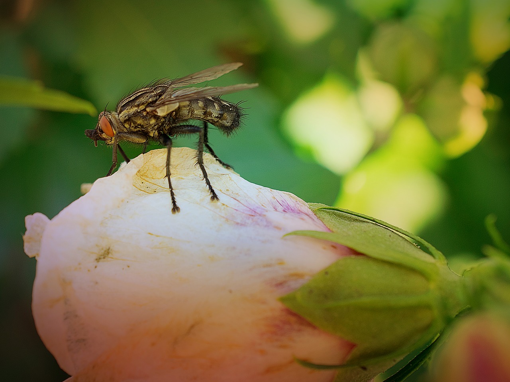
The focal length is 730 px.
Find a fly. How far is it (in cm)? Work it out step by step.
Pixel: (172, 117)
Edges: (91, 138), (256, 85)
Span in pixels = sqrt((256 - 91)^2 + (138 - 85)^2) = 173 px
True span ≈ 1.3 cm
Depth = focal length * true span / span in pixels = 730 * 1.3 / 173 = 5.5 cm
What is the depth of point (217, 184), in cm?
4.3
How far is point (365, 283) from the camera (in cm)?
3.8
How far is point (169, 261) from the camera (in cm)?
3.9
